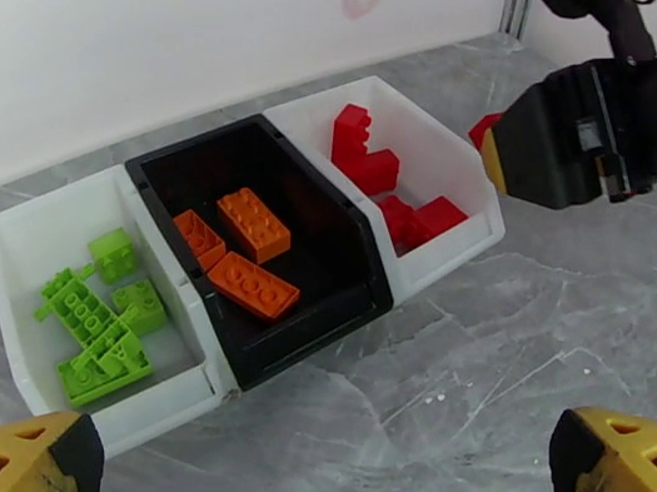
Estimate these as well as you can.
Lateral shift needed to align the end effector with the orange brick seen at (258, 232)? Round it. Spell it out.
six centimetres to the left
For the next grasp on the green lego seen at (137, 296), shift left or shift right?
left
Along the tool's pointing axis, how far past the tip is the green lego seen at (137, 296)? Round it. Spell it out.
twenty-two centimetres
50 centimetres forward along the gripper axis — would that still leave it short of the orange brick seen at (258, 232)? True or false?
false
